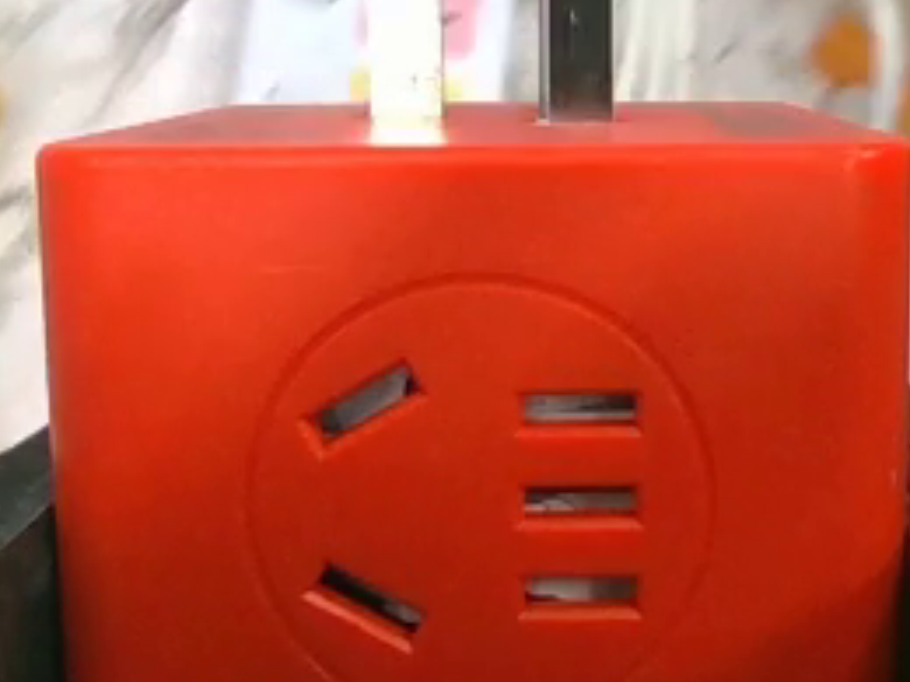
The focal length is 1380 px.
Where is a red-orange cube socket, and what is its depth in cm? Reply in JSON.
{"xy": [484, 449], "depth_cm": 9.1}
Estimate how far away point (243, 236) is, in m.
0.088
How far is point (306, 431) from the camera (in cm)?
9.1
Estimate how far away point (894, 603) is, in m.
0.096
